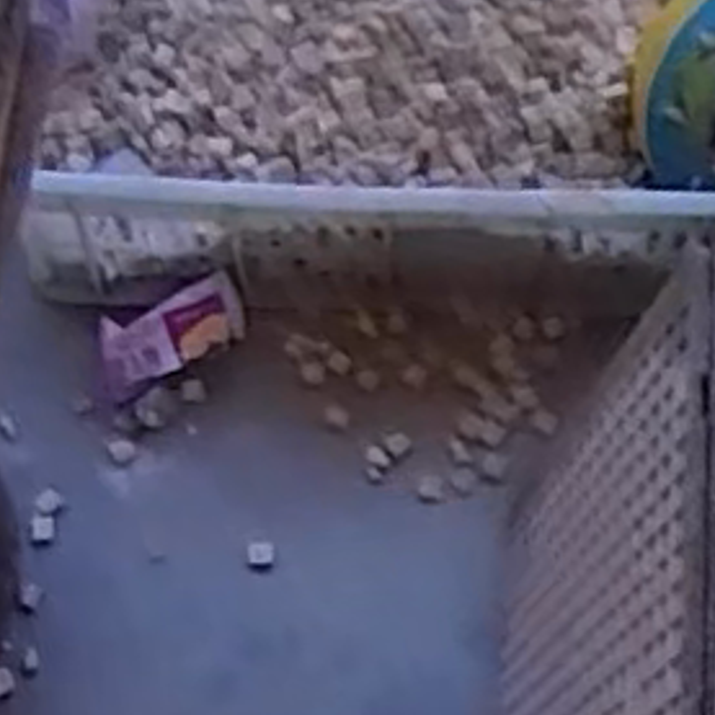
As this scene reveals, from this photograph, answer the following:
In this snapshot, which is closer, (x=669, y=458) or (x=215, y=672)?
(x=669, y=458)

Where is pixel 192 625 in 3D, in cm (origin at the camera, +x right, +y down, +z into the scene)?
(-10.9, 17.7, 102.8)

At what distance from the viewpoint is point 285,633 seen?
3.376 feet

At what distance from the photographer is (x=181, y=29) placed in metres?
1.10

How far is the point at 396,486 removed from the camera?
109.2 cm

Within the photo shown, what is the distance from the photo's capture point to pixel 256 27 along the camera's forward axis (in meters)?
1.07

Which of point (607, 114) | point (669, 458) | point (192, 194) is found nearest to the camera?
point (669, 458)

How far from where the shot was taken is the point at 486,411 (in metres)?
1.12

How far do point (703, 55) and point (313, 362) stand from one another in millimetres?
337

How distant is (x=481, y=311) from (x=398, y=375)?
7.6 centimetres

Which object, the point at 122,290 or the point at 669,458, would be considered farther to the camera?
the point at 122,290

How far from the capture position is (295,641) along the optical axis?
3.369 feet

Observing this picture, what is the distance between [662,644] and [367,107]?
0.46 meters

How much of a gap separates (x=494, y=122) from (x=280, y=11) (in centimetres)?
16.0

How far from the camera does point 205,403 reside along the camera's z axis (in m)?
1.10

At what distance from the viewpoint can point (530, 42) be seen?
3.550 ft

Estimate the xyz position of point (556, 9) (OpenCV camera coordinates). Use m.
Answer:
(0.135, -0.236, 1.101)

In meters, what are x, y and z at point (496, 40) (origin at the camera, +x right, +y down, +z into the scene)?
(0.092, -0.209, 1.068)

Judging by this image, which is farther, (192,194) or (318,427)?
(318,427)

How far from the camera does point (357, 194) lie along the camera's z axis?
1014mm

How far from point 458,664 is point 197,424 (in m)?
0.25

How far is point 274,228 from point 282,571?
0.23 m

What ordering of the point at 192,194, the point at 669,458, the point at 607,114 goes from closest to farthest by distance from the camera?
the point at 669,458
the point at 192,194
the point at 607,114
